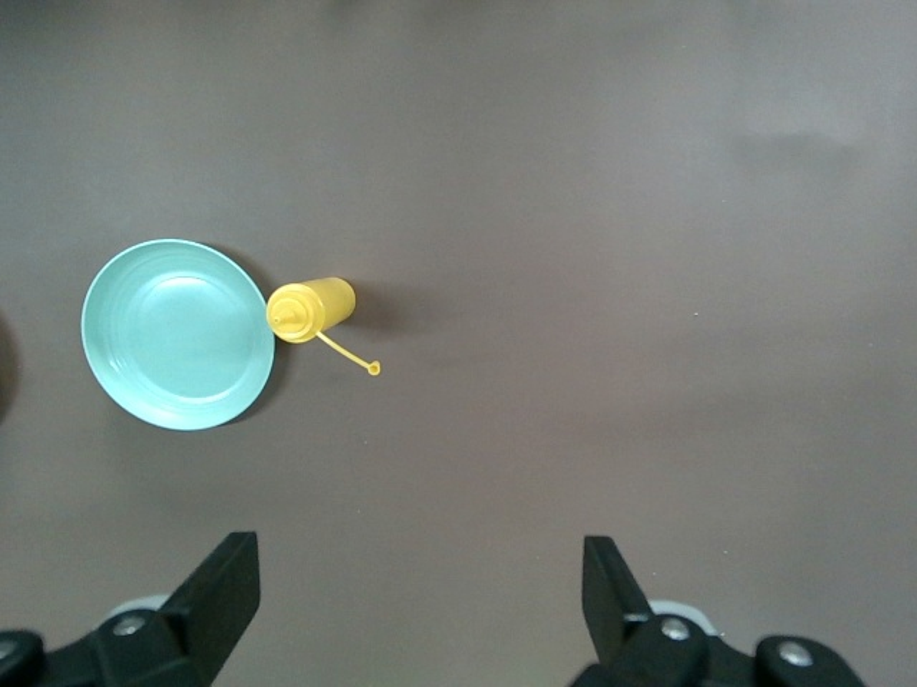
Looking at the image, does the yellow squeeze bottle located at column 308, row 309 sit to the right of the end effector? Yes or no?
No
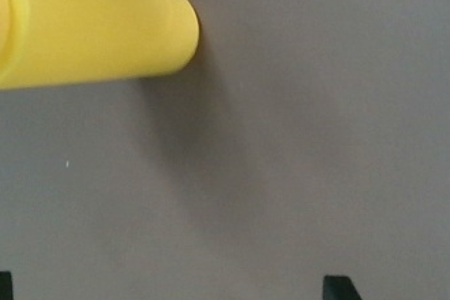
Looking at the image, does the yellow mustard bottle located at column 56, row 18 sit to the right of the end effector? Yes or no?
No
